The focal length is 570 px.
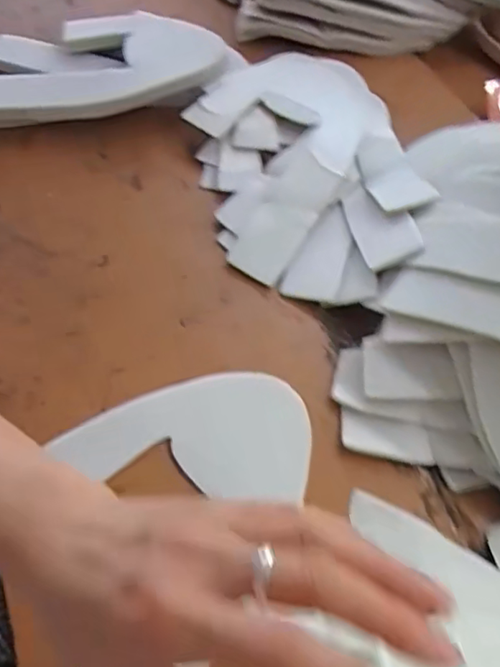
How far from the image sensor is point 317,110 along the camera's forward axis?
0.678 meters

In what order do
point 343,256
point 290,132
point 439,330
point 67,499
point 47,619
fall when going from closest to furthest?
point 47,619 → point 67,499 → point 439,330 → point 343,256 → point 290,132

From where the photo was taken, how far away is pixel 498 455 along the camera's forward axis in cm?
47.8

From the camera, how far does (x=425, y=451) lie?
48.9 centimetres

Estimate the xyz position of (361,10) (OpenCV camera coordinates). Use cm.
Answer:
(15.9, -46.2, 79.8)

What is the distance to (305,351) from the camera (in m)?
0.539

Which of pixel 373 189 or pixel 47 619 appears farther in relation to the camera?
pixel 373 189

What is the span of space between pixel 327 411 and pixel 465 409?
0.112 metres

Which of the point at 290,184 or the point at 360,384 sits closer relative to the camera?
the point at 360,384

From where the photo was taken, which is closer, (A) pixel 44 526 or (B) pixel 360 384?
(A) pixel 44 526

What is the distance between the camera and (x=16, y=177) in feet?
1.995

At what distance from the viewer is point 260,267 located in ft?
1.897

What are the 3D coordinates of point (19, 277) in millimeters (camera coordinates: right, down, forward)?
(-226, -56, 541)

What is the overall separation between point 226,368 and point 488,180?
12.02 inches

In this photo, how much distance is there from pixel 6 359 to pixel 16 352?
11 mm

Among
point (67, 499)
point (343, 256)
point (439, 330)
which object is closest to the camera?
point (67, 499)

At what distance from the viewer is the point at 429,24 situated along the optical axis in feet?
2.735

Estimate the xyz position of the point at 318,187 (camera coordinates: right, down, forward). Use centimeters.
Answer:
(7.5, -16.2, 62.6)

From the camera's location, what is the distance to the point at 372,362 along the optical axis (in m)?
0.515

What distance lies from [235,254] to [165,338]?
0.125 metres

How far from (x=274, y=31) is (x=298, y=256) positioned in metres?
0.405

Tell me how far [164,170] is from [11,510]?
1.514 feet

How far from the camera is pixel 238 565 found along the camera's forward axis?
214 millimetres
